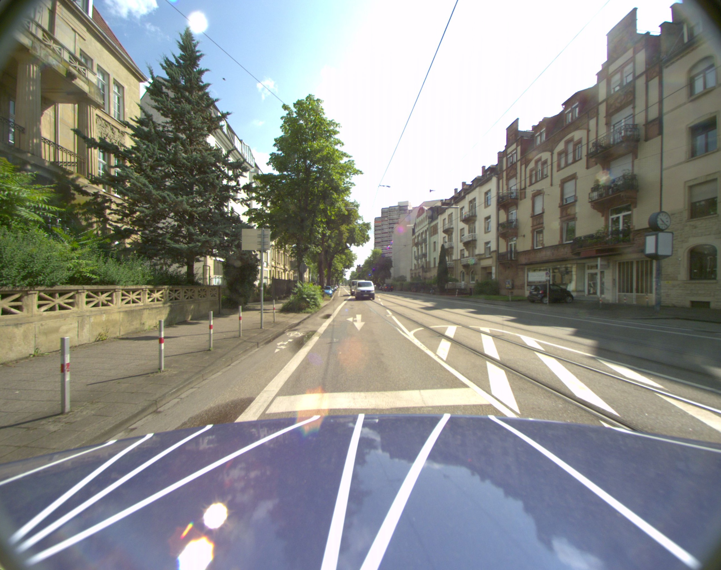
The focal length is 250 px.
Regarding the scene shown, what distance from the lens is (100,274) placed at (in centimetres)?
638

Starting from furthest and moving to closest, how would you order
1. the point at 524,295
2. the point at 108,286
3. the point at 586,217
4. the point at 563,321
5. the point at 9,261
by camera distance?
the point at 524,295
the point at 586,217
the point at 563,321
the point at 108,286
the point at 9,261

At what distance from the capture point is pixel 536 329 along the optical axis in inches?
360

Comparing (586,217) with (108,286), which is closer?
(108,286)

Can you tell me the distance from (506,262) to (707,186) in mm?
15820

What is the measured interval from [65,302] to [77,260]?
142 cm

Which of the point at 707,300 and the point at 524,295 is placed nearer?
the point at 707,300

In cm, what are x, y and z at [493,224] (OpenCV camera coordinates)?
(1743, -836, 3360)

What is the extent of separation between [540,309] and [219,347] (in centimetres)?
1978

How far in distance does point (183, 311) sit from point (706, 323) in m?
21.5

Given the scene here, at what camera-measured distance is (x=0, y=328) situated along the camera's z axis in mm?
4462

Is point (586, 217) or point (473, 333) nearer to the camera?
point (473, 333)

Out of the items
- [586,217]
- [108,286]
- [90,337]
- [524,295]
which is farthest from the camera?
[524,295]

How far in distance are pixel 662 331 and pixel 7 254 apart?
18.9 m

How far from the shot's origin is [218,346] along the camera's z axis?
6.82 metres

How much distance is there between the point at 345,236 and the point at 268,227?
16205 millimetres

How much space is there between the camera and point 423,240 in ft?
195

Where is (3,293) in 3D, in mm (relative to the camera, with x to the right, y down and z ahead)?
(-6378, 103, 4505)

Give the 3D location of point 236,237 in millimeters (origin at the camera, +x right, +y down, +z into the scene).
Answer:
(-5193, -2056, 10457)

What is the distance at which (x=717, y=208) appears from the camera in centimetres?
1348

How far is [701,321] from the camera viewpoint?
36.4 feet

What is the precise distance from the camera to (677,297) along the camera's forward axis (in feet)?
49.4

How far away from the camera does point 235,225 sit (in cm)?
1257
